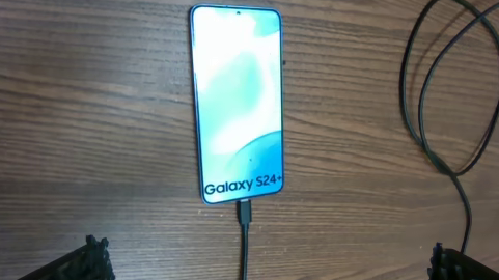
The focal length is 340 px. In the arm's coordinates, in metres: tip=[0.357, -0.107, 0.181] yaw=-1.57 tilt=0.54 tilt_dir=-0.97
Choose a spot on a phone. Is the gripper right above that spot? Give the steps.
Phone: pixel (234, 32)
Spot straight below the gripper: (163, 150)
Gap right in the picture ≈ 0.056 m
Gap up in the picture ≈ 0.092 m
Picture right, in the arm's axes = (cos(yaw), sin(yaw)) = (cos(-1.57), sin(-1.57)) = (0.001, -1.000)
Picture up, in the arm's axes = (-sin(yaw), cos(yaw)) = (1.000, 0.001)
Move = gap right * picture right + gap up * picture up = 0.056 * (0.001, -1.000) + 0.092 * (1.000, 0.001) = (0.092, -0.056) m
New position = tip + move = (0.357, -0.107) + (0.092, -0.056) = (0.449, -0.163) m
Distance to move = sqrt(0.092^2 + (-0.056)^2) = 0.108 m
Lined up (within 0.02 m)? 0.108 >= 0.02, so no
